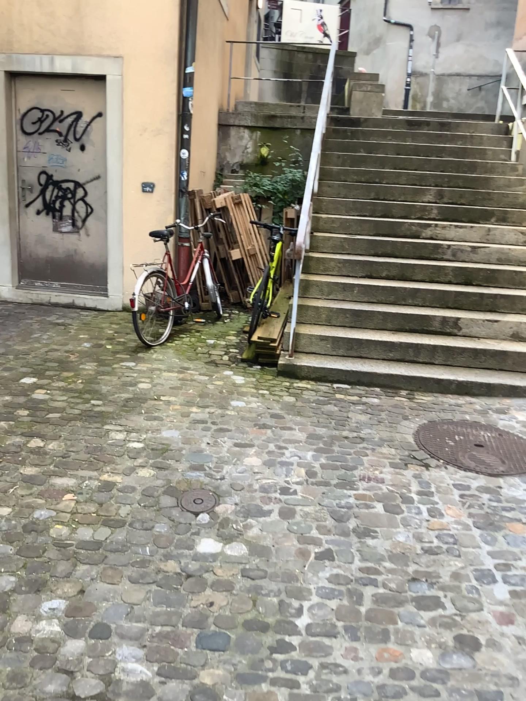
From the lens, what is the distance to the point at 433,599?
7.03 feet

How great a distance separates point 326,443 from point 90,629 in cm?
173

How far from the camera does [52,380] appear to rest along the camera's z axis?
4.02 metres

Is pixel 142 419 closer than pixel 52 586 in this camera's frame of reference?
No

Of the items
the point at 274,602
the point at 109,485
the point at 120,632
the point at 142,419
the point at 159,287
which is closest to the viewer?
the point at 120,632

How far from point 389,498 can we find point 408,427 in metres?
0.93

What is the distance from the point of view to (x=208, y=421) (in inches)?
139

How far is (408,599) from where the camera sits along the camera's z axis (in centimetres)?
214

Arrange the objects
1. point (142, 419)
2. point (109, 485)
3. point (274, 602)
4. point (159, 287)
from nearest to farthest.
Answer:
point (274, 602), point (109, 485), point (142, 419), point (159, 287)

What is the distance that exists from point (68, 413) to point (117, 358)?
1036mm

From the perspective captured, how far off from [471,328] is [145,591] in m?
3.47

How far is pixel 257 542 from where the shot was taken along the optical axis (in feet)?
8.02

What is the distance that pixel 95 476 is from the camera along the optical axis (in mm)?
2865

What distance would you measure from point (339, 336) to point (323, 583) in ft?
8.75

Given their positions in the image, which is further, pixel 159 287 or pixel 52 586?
pixel 159 287

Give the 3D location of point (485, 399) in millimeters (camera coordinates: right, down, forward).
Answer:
(1580, 404, 4125)

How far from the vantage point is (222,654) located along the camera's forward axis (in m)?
1.88

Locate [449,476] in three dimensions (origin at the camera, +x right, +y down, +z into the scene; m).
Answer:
(0.99, 0.70, 3.07)

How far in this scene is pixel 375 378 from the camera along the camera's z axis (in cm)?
439

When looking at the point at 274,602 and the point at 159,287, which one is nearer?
the point at 274,602

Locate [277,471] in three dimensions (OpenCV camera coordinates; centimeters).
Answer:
(8, 66, 300)

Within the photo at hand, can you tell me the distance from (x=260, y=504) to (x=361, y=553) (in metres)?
0.54

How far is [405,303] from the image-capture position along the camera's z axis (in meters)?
4.96
